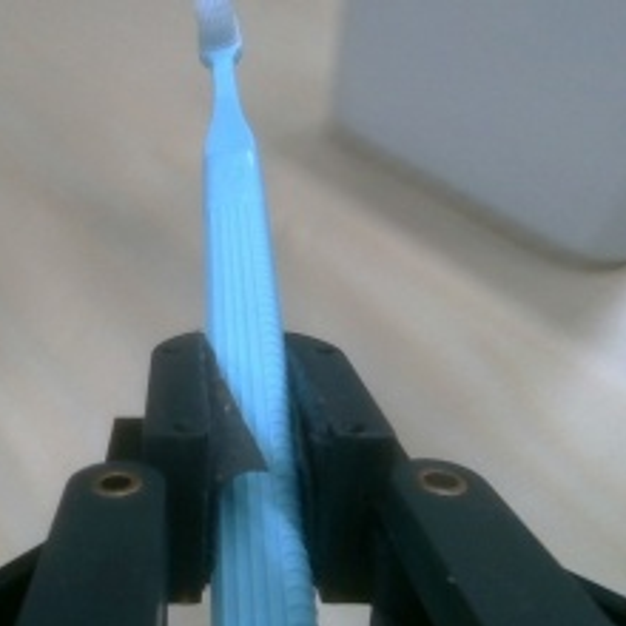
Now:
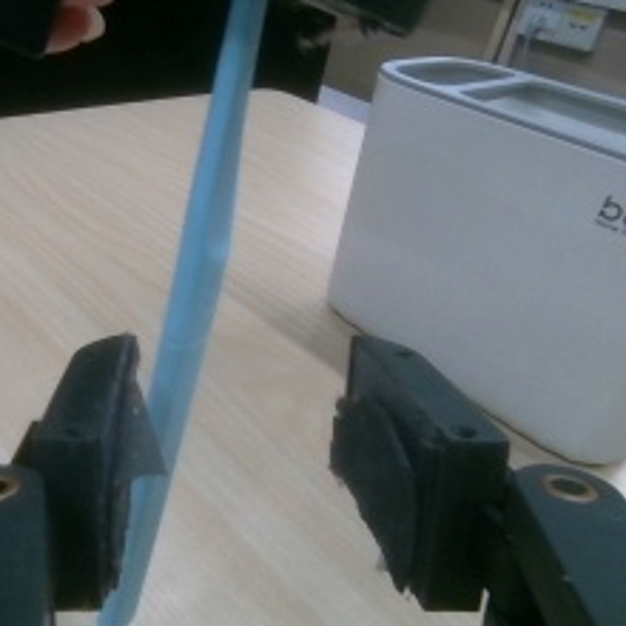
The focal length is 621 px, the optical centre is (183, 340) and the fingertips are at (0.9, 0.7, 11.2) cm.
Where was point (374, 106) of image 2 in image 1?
out of view
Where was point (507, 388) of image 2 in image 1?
[514, 193]
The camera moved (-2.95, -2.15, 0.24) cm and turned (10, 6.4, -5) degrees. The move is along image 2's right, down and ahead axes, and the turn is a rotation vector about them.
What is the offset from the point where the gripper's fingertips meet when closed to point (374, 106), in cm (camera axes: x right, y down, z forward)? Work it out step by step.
Match in image 1: out of view, so can't triangulate
Depth ≈ 24.8 cm
Right of the camera = (x - centre x) * depth / focal length = (374 - 183) * 24.8 / 621 = 7.6 cm
Down from the camera = (y - centre y) * depth / focal length = (106 - 340) * 24.8 / 621 = -9.3 cm
From the fingertips = (right, down, depth) - fingertips = (7.6, -9.3, 24.8) - (0.9, 0.7, 11.2) = (6.7, -10.0, 13.6) cm
Between the fingers? no
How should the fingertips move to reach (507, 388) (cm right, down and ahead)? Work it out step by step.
Match in image 1: (514, 193)
Lens distortion: small
With the camera's turn undone = (514, 193) rotated by (-10, -6.4, 5) degrees = (430, 333)
Shift in x = 430 - 507 = -77 px
Pixels from centre = 430 - 183 = 247 px
Depth = (focal length * move right - pixels from centre * move ahead) / shift = (621 * (-2.95) - 247 * 0.24) / (-77) = (-1831.95 - 59.28) / (-77) = -1891.23 / (-77) = 24.6 cm
Right of the camera = (x - centre x) * depth / focal length = (507 - 183) * 24.6 / 621 = 12.8 cm
Down from the camera = (y - centre y) * depth / focal length = (388 - 340) * 24.6 / 621 = 1.9 cm
From the fingertips = (right, down, depth) - fingertips = (12.8, 1.9, 24.6) - (0.9, 0.7, 11.2) = (11.9, 1.2, 13.4) cm
Between the fingers? no
